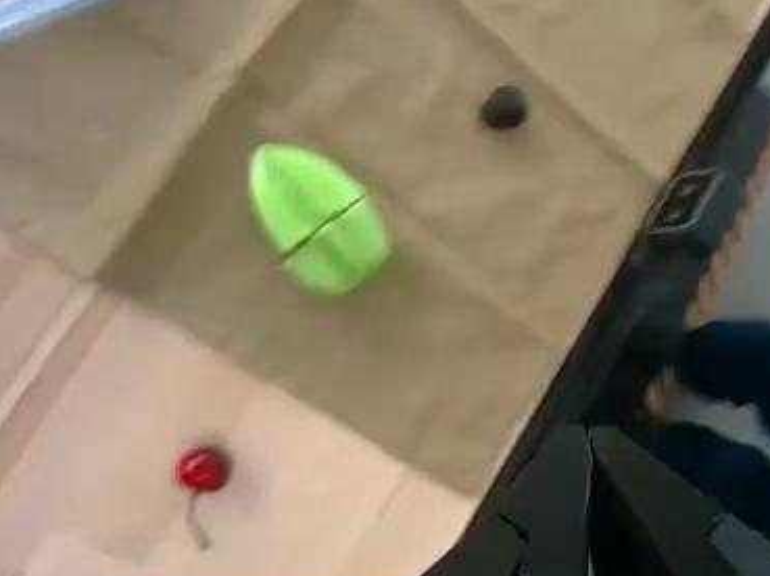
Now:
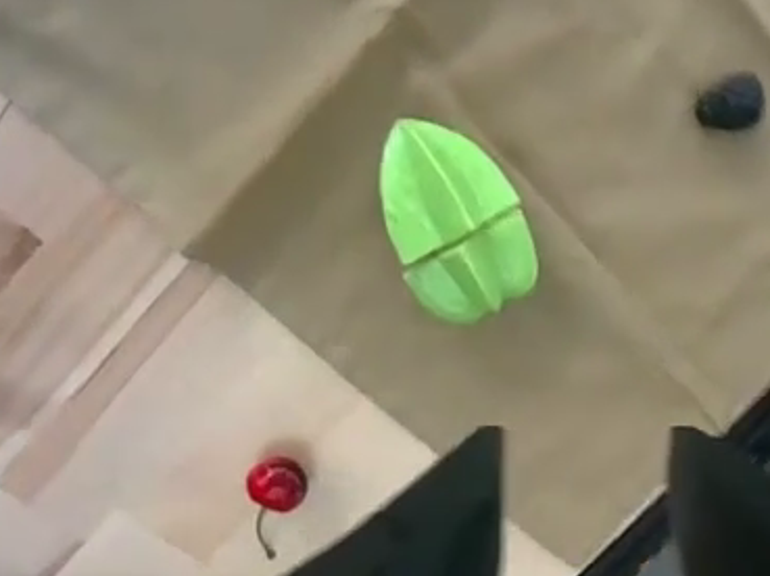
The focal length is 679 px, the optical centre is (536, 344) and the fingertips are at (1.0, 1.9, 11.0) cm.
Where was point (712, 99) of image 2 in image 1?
[491, 107]
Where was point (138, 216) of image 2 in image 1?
[45, 258]
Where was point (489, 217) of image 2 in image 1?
[344, 205]
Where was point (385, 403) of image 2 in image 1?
[285, 385]
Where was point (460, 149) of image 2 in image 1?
[310, 160]
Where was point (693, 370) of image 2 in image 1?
[528, 314]
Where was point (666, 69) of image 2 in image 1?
[452, 93]
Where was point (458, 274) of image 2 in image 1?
[327, 252]
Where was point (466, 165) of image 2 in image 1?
[318, 171]
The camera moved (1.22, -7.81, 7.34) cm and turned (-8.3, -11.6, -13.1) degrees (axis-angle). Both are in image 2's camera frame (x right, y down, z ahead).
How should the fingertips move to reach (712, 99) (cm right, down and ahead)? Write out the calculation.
In image 1: (491, 107)
Lens distortion: small
Corrected for the turn = (491, 107) rotated by (8.3, 11.6, 13.1) degrees = (701, -2)
Shift in y = -2 - 99 = -101 px
Pixels from centre = -2 - 344 = -346 px
Depth = (focal length × move down - pixels from centre × move ahead) / shift = (679 × (-7.81) - (-346) × 7.34) / (-101) = (-5302.99 - (-2539.64)) / (-101) = -2763.35 / (-101) = 27.4 cm
Right of the camera = (x - centre x) × depth / focal length = (712 - 536) × 27.4 / 679 = 7.1 cm
Down from the camera = (y - centre y) × depth / focal length = (99 - 344) × 27.4 / 679 = -9.9 cm
Offset = (right, down, depth) - fingertips = (7.1, -9.9, 27.4) - (1.0, 1.9, 11.0) = (6.1, -11.8, 16.4) cm
Between the fingers? no
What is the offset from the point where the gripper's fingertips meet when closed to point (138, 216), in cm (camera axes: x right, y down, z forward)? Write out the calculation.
In image 1: (45, 258)
Lens distortion: small
Corrected for the turn = (45, 258) rotated by (8.3, 11.6, 13.1) degrees = (254, 84)
Shift in y = 84 - 216 = -132 px
Pixels from centre = 84 - 344 = -260 px
Depth = (focal length × move down - pixels from centre × move ahead) / shift = (679 × (-7.81) - (-260) × 7.34) / (-132) = (-5302.99 - (-1908.4)) / (-132) = -3394.59 / (-132) = 25.7 cm
Right of the camera = (x - centre x) × depth / focal length = (138 - 536) × 25.7 / 679 = -15.1 cm
Down from the camera = (y - centre y) × depth / focal length = (216 - 344) × 25.7 / 679 = -4.8 cm
Offset = (right, down, depth) - fingertips = (-15.1, -4.8, 25.7) - (1.0, 1.9, 11.0) = (-16.1, -6.7, 14.7) cm
Between the fingers? no
